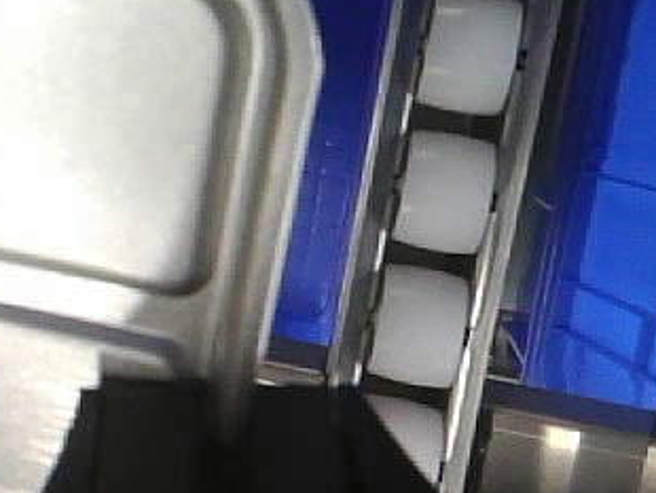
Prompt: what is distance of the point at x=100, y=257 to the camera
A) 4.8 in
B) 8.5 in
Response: A

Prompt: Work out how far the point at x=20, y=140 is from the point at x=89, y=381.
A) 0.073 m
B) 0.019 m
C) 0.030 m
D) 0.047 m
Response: C

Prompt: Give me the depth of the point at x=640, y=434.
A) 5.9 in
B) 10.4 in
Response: B

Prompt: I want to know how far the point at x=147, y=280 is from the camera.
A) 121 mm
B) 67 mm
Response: A

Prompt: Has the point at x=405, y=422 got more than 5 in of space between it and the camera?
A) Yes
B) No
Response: A

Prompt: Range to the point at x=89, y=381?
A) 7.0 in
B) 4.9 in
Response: B

